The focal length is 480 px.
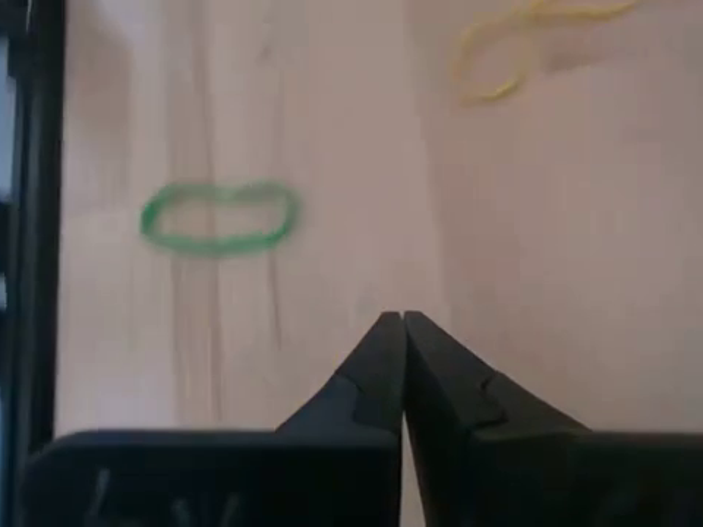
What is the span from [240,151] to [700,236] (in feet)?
0.568

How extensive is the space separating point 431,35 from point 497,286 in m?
0.103

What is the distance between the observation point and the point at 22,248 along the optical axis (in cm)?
23.6

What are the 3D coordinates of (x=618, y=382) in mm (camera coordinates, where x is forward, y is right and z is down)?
(146, 83, 37)

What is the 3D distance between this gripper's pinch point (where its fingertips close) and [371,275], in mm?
71

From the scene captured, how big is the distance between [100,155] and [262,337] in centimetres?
13.0

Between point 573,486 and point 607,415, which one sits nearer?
point 573,486

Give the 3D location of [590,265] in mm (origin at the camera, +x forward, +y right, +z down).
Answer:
(155, 78, 1)

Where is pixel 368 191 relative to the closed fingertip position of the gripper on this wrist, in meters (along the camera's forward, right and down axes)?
(0.076, -0.004, -0.046)

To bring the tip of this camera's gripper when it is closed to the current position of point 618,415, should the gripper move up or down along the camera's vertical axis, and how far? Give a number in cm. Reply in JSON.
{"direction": "down", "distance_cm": 2.9}

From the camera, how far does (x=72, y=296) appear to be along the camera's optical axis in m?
0.225

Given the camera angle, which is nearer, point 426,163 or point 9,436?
point 426,163

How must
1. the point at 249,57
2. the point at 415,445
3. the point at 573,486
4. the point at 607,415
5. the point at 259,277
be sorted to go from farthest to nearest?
1. the point at 249,57
2. the point at 259,277
3. the point at 607,415
4. the point at 415,445
5. the point at 573,486

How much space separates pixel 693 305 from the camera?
0.144 metres

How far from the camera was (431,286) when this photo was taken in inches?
6.72

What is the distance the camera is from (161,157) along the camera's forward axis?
22.1 cm

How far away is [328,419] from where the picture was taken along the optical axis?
6.2 cm

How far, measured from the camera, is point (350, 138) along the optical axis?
19.1 cm

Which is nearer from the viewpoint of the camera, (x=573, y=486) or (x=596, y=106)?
(x=573, y=486)

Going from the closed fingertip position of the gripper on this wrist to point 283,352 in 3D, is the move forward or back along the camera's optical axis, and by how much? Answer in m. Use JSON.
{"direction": "forward", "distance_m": 0.076}

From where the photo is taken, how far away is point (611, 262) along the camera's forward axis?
153 mm

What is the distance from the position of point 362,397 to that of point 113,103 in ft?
0.759

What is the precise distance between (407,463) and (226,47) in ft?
0.639

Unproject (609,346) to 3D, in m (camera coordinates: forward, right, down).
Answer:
(0.149, 0.081, 0.026)

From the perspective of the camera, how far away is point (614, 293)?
151mm

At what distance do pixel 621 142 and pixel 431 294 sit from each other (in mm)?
82

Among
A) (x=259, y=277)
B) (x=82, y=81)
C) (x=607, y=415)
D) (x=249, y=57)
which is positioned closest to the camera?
(x=607, y=415)
